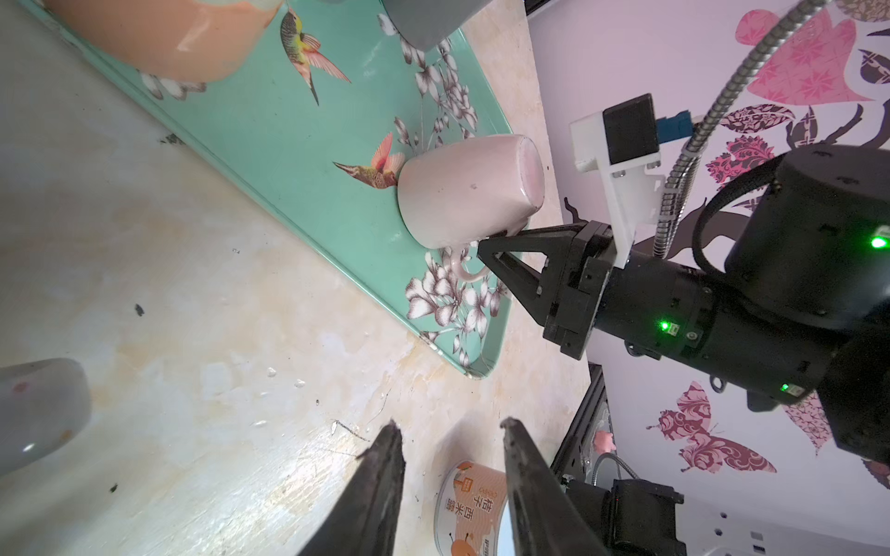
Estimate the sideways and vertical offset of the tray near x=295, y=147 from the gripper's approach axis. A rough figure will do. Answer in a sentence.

The in-plane displacement from the gripper axis to the tray near x=295, y=147 amounts to 10cm left and 6cm up.

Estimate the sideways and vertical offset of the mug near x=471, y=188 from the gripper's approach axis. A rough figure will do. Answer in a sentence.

In the end effector's frame, pointing the fingers straight at the mug near x=471, y=188 calls for a shift of 2cm right and 3cm up.

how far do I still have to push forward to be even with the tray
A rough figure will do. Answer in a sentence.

Projected onto the approach axis, the distance from the fingertips to the tray comes to 15cm.

